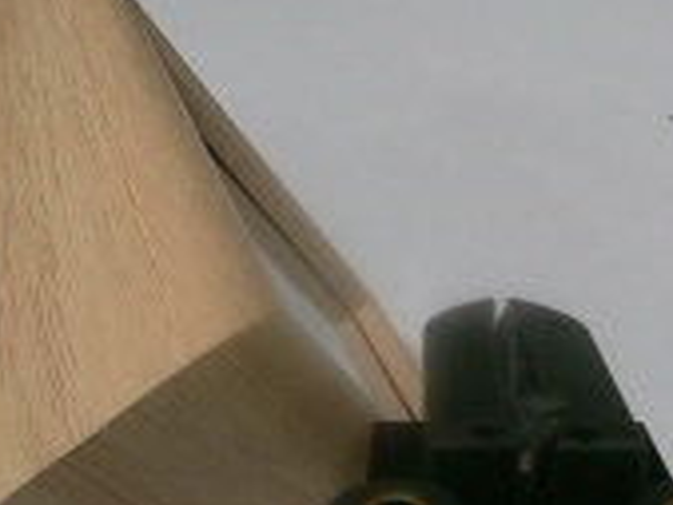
Query: How far from the camera would you say the surface at (264, 129) is in mm? Just the number.
Result: 349
Query: How far from the camera would you say the surface at (244, 65) is in mm? Just the number.
Result: 396
Query: How far from the camera would you say the surface at (244, 387) is in mm? Just the number.
Result: 79
